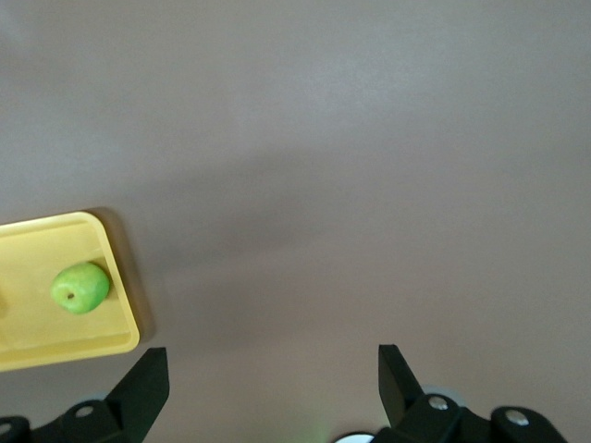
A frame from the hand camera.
Q: What is the direct line distance between the surface at (98,112) and the surface at (559,276) (cm)?
A: 81 cm.
Q: i need the depth for the surface at (572,95)
In cm, please.
A: 53 cm.
Q: Which one is closer to the lens, the surface at (201,357) or the surface at (98,112), in this image?
A: The surface at (98,112).
Q: Let me check the distance from the surface at (201,357) to the surface at (307,216). In cm, please.
A: 34 cm.
Q: What's the depth to the surface at (460,224) (cm)?
A: 59 cm.
Q: What depth would a depth sensor at the camera report for the surface at (307,216) (cm)?
A: 59 cm.
Q: camera to the surface at (559,276) distance pls
In cm, please.
A: 61 cm.
